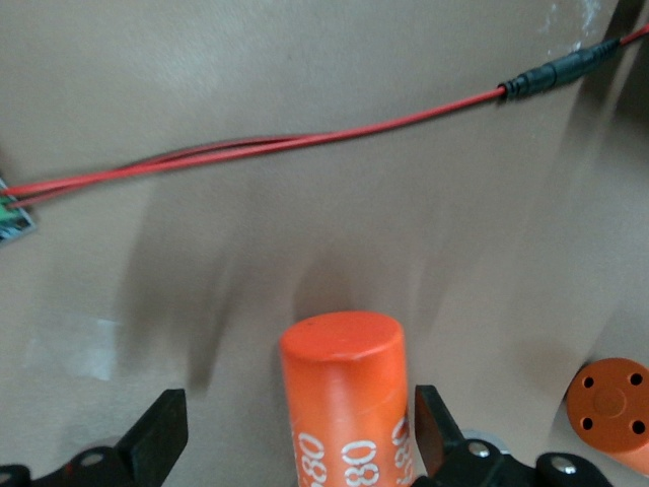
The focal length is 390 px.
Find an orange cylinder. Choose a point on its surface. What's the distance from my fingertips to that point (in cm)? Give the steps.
Where the fingertips would meet: at (303, 396), depth ≈ 16.4 cm
Orange cylinder: at (343, 359), depth ≈ 12.3 cm
Ahead = object depth - fingertip depth = 12.3 - 16.4 = -4.1 cm
Right of the fingertips ≈ 1.5 cm
Down from the fingertips ≈ -2.7 cm
Straight-line distance = √(ahead² + right² + down²) = √((-4.1)² + 1.5² + (-2.7)²) = 5.1 cm
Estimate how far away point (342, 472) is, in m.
0.128
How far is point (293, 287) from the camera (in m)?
0.162
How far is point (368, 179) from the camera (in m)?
0.164
